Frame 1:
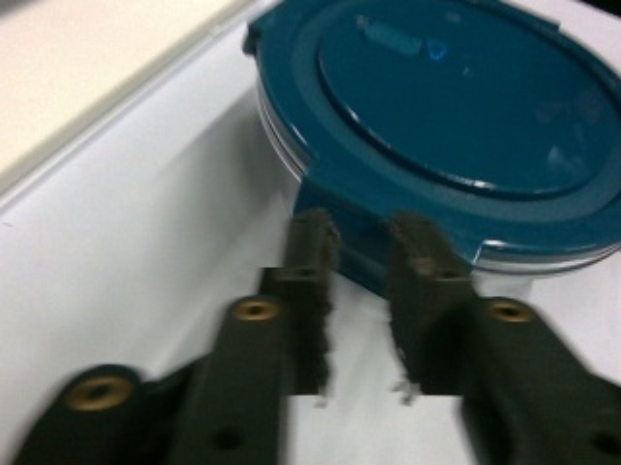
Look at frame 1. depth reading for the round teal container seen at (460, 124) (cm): 13.3
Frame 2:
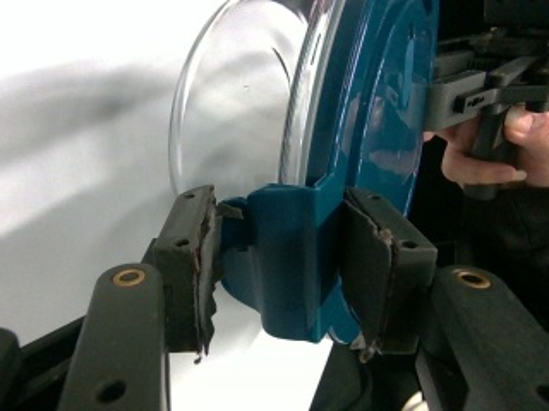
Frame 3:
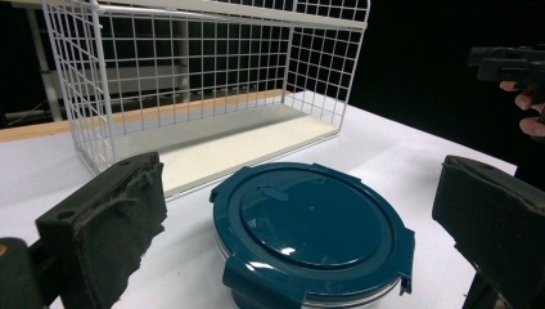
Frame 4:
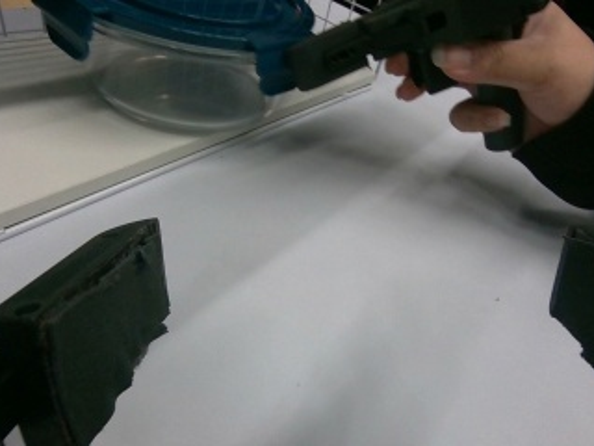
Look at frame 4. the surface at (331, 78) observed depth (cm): 21.4
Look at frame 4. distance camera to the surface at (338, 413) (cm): 16.4
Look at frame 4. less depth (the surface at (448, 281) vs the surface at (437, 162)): surface at (448, 281)
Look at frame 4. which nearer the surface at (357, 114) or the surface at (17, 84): surface at (17, 84)
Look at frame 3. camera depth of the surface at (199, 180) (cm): 33.3
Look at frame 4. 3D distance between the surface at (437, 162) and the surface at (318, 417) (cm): 23.8
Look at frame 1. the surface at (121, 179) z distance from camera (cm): 18.6
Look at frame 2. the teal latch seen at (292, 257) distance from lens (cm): 9.9
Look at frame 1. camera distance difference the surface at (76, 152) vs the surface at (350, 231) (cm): 8.8
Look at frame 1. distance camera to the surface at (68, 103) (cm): 18.8
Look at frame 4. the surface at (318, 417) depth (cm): 16.1
